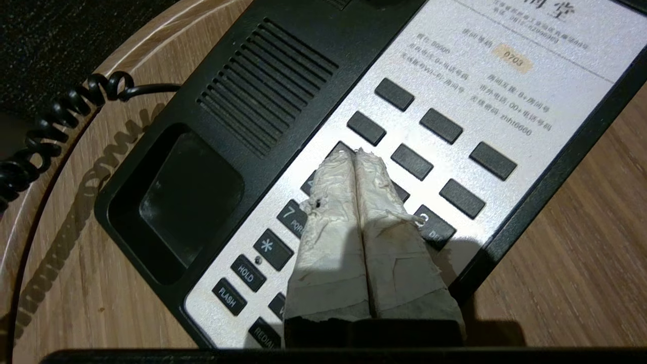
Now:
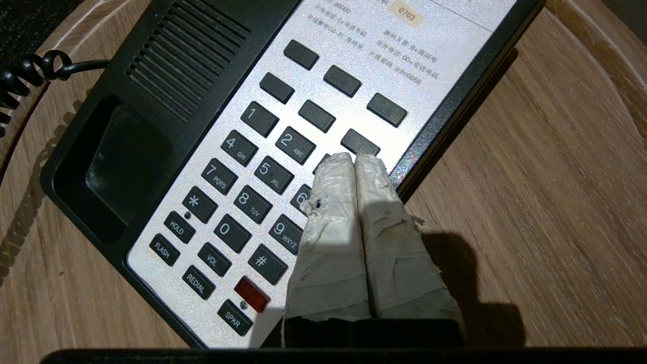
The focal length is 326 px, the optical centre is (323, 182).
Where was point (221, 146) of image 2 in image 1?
[301, 187]
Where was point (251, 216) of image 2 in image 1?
hidden
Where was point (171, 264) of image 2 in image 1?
[235, 313]
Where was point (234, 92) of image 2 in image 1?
[318, 130]
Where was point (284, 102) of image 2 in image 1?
[374, 144]
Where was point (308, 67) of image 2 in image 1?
[402, 109]
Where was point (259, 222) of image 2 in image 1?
hidden
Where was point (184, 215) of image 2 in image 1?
[254, 260]
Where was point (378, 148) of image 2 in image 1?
[483, 203]
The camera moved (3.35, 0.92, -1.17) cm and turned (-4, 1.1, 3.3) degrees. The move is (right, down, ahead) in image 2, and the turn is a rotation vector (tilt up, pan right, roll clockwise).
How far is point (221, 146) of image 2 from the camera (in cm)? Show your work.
Match in image 1: (301, 187)
Lens distortion: small
With the camera's turn undone = (301, 187) rotated by (4, -1.1, -3.3) degrees = (294, 166)
Parallax in x = 294 - 221 = 73 px
Pixels from centre = 294 - 323 = -29 px
Depth = (focal length × move right - pixels from centre × move ahead) / parallax = (326 × 3.35 - (-29) × (-1.17)) / 73 = (1092.1 - 33.93) / 73 = 1058.17 / 73 = 14.5 cm
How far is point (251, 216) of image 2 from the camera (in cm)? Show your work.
Match in image 1: hidden, so can't triangulate
Estimated depth ≈ 13.8 cm
